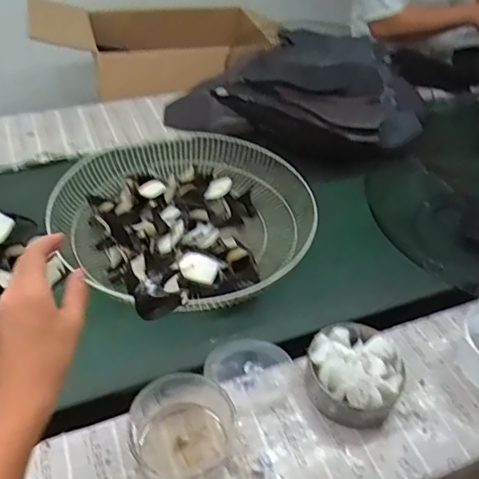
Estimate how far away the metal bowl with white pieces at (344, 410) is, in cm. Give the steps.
Edge pixels: (355, 322), (355, 428)
True span ≈ 13.4 cm
Span in pixels = 428 − 322 = 106 px
Focal length ≈ 500 px
Distance = focal length × true span / span in pixels = 500 × 13.4 / 106 = 63.2 cm
